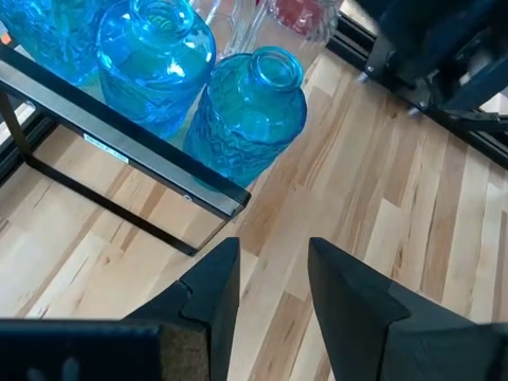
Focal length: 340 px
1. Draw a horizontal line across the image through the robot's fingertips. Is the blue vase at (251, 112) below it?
no
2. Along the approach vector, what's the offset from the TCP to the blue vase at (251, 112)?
9.2 cm
